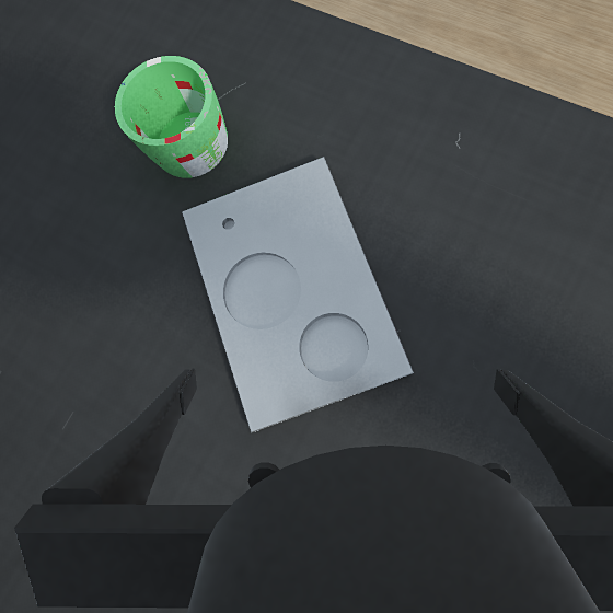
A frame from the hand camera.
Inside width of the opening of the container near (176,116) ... 5.0 cm
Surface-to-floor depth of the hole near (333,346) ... 0.9 cm
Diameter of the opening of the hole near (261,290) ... 4.6 cm
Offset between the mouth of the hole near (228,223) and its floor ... 0.4 cm
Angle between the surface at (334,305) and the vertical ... 90 deg
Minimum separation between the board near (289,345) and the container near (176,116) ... 2.4 cm
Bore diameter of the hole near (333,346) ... 3.8 cm
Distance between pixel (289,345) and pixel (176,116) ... 17.4 cm
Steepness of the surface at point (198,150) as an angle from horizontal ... 86 deg
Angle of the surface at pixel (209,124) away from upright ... 2 deg
